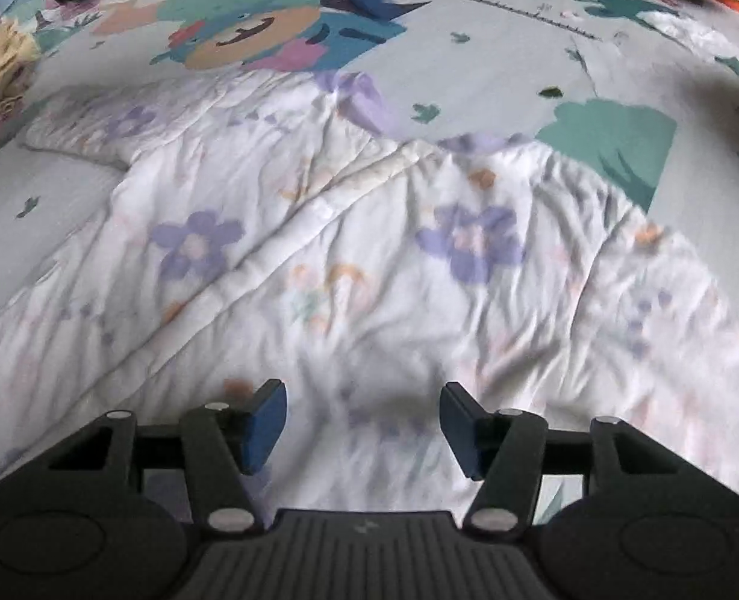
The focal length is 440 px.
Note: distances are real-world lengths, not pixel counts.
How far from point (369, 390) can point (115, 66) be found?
50.4 centimetres

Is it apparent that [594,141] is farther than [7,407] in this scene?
Yes

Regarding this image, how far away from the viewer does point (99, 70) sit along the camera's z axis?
0.426m

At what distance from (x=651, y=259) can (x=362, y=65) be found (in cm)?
28.2

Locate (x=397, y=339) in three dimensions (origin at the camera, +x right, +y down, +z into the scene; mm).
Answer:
(12, 17, 190)

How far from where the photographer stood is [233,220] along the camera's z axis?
23.3 cm

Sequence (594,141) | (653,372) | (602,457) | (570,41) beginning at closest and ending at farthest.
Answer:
1. (602,457)
2. (653,372)
3. (594,141)
4. (570,41)

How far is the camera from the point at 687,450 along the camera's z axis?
0.485 feet

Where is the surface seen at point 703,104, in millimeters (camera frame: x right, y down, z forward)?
(326, -186, 315)

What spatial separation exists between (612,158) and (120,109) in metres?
0.397

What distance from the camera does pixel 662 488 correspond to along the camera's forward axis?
5.7cm

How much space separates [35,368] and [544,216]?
0.922 ft

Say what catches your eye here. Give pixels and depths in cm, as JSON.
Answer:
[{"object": "patterned play mat", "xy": [489, 41], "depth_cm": 37.0}]

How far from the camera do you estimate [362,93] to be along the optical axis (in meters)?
0.293

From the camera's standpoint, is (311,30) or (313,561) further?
(311,30)

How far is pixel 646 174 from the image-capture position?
0.262 metres

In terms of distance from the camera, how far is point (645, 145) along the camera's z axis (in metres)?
0.279

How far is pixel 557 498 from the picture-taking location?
157mm
